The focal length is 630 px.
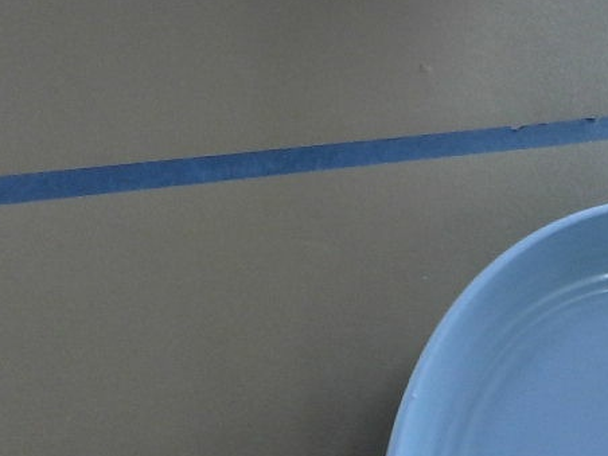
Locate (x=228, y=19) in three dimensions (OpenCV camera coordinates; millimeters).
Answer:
(-28, -77, 232)

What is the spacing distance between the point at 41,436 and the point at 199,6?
15.3 centimetres

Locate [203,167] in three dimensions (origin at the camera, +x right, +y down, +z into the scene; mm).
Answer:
(-33, -20, 210)

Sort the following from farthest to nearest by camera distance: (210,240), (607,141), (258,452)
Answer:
(607,141) > (210,240) > (258,452)

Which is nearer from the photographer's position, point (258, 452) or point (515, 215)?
point (258, 452)

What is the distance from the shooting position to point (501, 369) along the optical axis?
188 mm

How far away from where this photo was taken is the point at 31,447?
17.8cm

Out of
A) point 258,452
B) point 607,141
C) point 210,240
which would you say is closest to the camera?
point 258,452

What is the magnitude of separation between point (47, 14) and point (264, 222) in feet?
0.360

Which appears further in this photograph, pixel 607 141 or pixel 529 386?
pixel 607 141

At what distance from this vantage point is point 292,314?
196mm

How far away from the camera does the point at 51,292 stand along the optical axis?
192 millimetres

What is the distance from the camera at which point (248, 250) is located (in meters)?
0.201

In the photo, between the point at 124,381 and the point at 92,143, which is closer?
the point at 124,381

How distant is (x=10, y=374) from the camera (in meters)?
0.184

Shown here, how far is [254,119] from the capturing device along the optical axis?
0.715 ft

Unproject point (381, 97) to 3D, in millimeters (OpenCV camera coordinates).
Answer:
(28, -48, 225)

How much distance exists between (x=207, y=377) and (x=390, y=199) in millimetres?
82

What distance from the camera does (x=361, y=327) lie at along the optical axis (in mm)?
196

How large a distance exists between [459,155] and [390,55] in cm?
4.7

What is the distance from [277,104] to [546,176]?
10.0cm

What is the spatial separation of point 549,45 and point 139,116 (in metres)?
0.158

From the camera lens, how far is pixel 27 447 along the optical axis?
178mm
